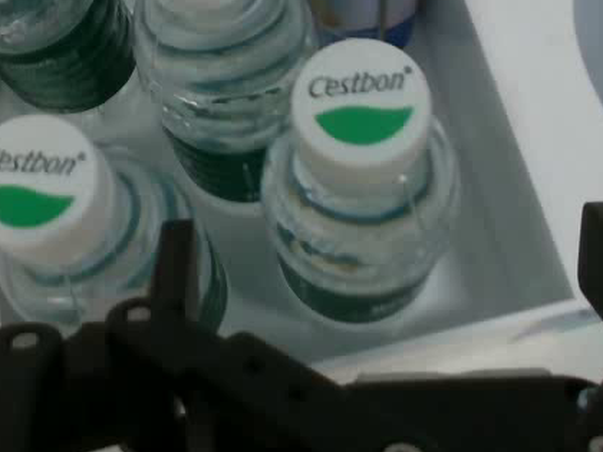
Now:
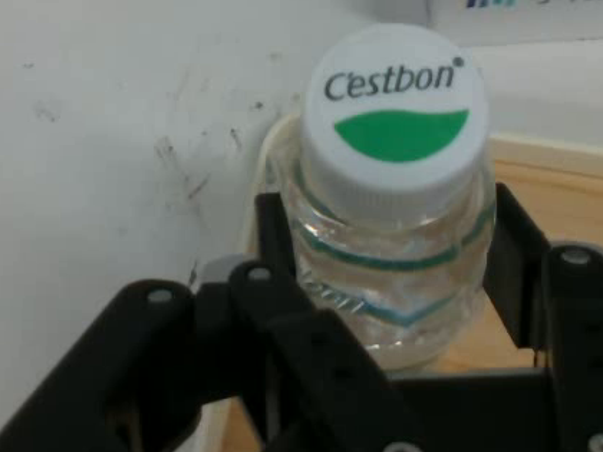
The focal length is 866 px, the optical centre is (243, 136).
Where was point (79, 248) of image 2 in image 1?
out of view
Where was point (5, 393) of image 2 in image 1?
out of view
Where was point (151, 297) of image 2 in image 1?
on the gripper
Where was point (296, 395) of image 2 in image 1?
on the gripper
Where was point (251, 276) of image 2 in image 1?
on the gripper
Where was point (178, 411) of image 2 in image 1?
on the gripper
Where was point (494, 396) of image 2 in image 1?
on the gripper
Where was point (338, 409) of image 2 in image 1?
on the gripper
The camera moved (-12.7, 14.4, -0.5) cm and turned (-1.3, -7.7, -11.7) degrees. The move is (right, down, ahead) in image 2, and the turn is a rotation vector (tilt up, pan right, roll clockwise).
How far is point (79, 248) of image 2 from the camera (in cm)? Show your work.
In image 1: out of view, so can't triangulate
Estimated depth ≈ 34.7 cm
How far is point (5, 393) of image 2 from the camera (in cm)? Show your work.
In image 1: out of view, so can't triangulate
Estimated depth ≈ 32.9 cm
